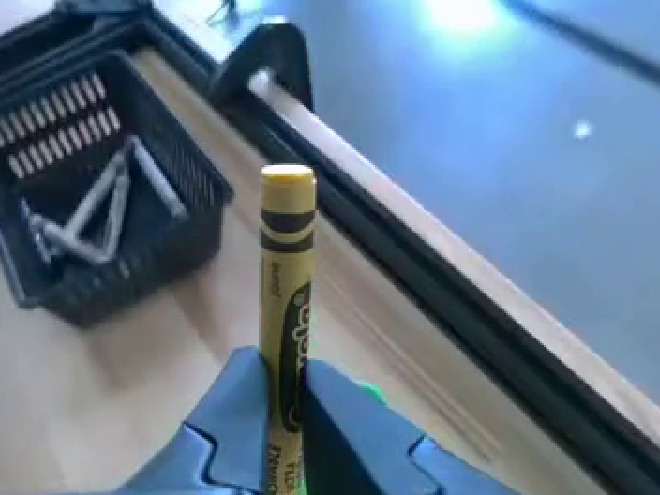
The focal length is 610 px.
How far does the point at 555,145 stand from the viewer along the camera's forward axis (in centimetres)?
157.7

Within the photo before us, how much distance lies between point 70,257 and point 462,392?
0.703 ft

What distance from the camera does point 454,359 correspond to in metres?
0.287

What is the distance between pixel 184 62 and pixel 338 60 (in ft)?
4.876

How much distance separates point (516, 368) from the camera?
0.891ft

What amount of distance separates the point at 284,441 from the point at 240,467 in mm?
38

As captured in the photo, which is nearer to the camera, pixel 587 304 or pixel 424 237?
pixel 424 237

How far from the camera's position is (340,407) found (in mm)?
84

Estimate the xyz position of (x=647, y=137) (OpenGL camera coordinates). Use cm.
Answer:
(74.4, 25.7, -157.5)

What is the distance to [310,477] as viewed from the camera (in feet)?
0.296

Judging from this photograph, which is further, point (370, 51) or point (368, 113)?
point (370, 51)

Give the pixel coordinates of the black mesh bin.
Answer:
(98,177)

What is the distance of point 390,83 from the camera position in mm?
1755

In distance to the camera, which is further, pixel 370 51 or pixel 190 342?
pixel 370 51

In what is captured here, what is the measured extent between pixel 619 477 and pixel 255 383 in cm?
20.9

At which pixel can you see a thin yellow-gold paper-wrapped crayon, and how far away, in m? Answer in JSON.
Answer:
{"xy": [282, 315], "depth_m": 0.100}

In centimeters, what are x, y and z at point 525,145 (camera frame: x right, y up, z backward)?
(46.9, 24.7, -158.2)

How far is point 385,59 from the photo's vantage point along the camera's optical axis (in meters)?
1.823

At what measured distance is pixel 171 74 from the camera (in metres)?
0.427
